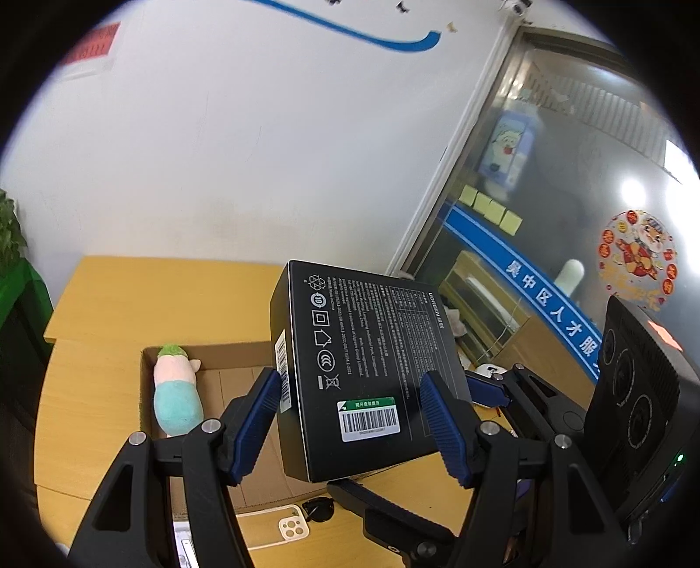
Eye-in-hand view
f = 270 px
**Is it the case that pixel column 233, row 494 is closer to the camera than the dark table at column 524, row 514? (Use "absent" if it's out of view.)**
absent

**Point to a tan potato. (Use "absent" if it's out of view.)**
absent

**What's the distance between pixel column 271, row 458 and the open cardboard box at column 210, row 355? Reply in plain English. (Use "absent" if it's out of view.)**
10.1 inches or so.

